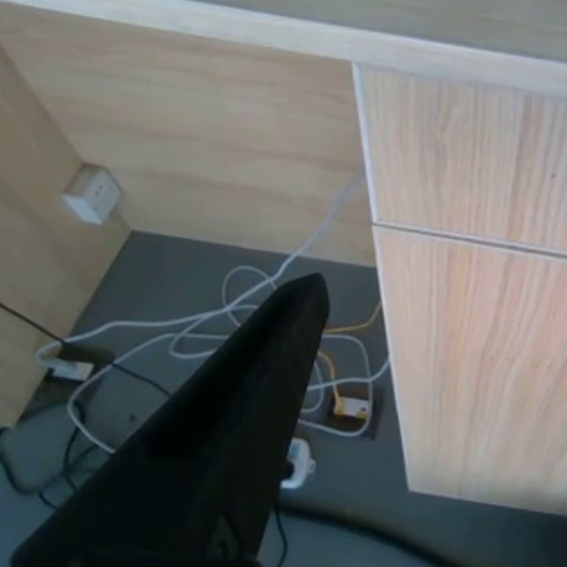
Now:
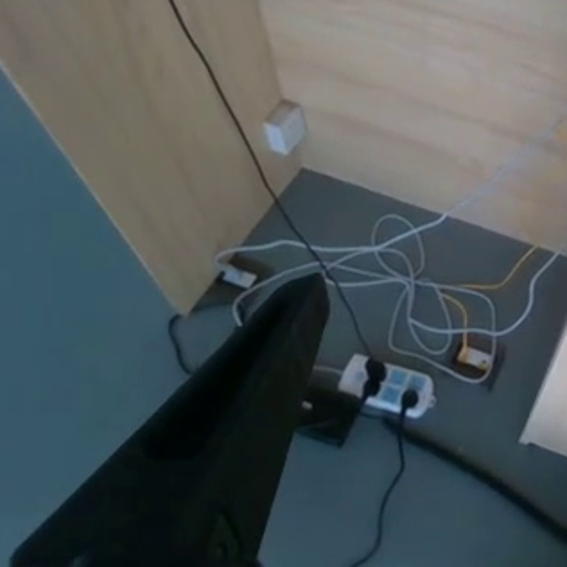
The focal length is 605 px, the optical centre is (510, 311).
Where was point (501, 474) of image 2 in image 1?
[394, 530]
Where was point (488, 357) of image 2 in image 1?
[367, 404]
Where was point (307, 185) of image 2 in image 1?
[139, 251]
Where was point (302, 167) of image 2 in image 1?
[131, 230]
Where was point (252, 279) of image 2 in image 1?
[88, 368]
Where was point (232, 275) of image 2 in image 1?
[63, 369]
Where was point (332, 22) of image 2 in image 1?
[105, 76]
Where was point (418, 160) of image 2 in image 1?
[253, 206]
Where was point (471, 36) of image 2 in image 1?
[261, 73]
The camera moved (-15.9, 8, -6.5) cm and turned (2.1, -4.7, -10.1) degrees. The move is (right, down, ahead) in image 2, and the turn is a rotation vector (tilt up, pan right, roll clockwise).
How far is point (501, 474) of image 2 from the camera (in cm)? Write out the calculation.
Match in image 1: (394, 530)
Lens distortion: small
Corrected for the turn = (394, 530) rotated by (-2.1, 4.7, 10.1) degrees = (405, 532)
Disparity in x = 405 − 501 = -96 px
Pixels from centre = 405 − 510 = -105 px
Depth = (focal length × move right − pixels from centre × move ahead) ÷ disparity = (605 × (-15.9) − (-105) × (-6.5)) ÷ (-96) = (-9619.5 − 682.5) ÷ (-96) = -10302 ÷ (-96) = 107.3 cm
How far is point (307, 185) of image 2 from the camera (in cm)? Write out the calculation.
Match in image 1: (139, 251)
Lens distortion: small
Corrected for the turn = (139, 251) rotated by (-2.1, 4.7, 10.1) degrees = (219, 219)
Disparity in x = 219 − 307 = -88 px
Pixels from centre = 219 − 510 = -291 px
Depth = (focal length × move right − pixels from centre × move ahead) ÷ disparity = (605 × (-15.9) − (-291) × (-6.5)) ÷ (-88) = (-9619.5 − 1891.5) ÷ (-88) = -11511 ÷ (-88) = 130.8 cm
